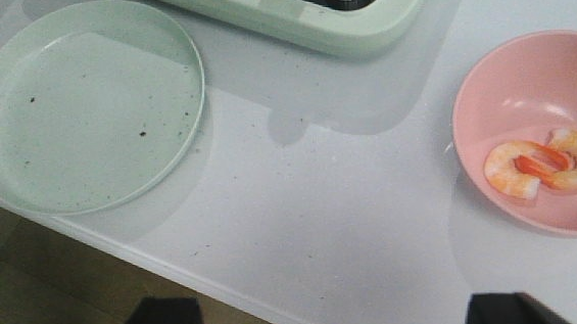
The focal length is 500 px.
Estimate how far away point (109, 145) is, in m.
0.39
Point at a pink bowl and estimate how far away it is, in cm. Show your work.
Position in the image: (545, 81)
Endpoints: (553, 31), (553, 230)
Size in pixels = 230 - 31 = 199 px
True size ~ 12.8 cm
Distance from the camera = focal length * true size / size in pixels = 500 * 12.8 / 199 = 32.2 cm
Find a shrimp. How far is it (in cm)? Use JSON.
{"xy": [502, 173], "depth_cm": 34.0}
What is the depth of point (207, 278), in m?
0.35
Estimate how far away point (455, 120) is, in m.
0.31
